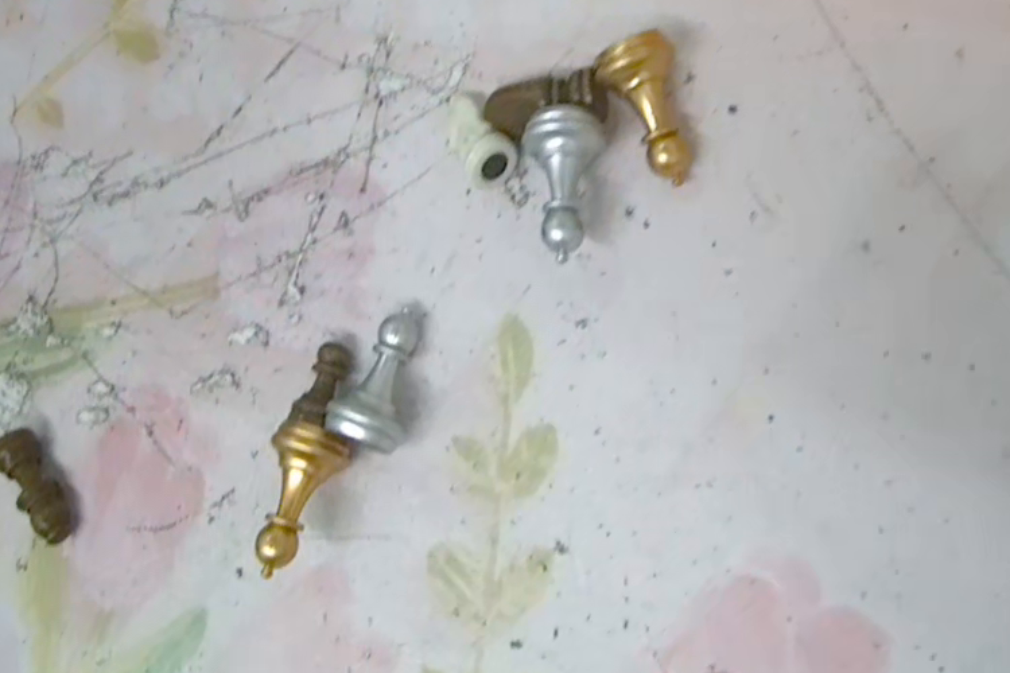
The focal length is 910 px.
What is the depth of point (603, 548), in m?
0.26
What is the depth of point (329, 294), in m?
0.31
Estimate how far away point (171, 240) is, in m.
0.34
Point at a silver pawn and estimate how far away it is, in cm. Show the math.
Pixel: (361, 411)
Opposite edges: (362, 447), (382, 321)
Span in pixels = √((382 − 362)² + (447 − 321)²) = 128 px
Actual span ≈ 3.8 cm
Depth = focal length × actual span / span in pixels = 910 × 3.8 / 128 = 27.0 cm
